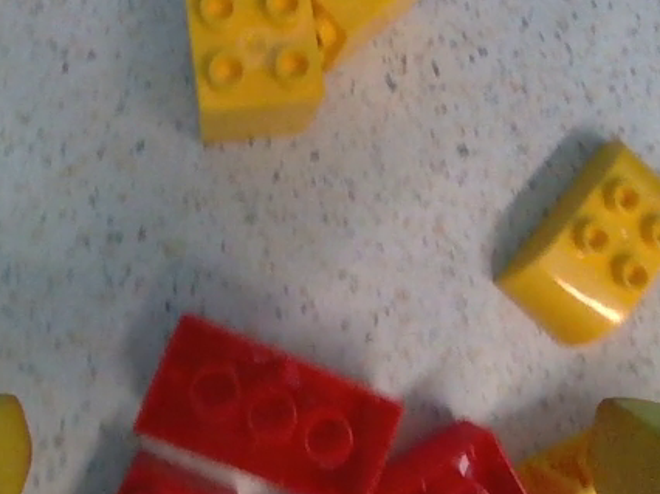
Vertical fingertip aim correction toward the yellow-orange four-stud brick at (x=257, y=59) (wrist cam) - Up
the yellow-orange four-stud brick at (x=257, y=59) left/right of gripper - Left
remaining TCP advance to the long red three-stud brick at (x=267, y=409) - 4.7 centimeters
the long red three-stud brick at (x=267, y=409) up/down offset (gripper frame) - Down: 4.3 centimeters
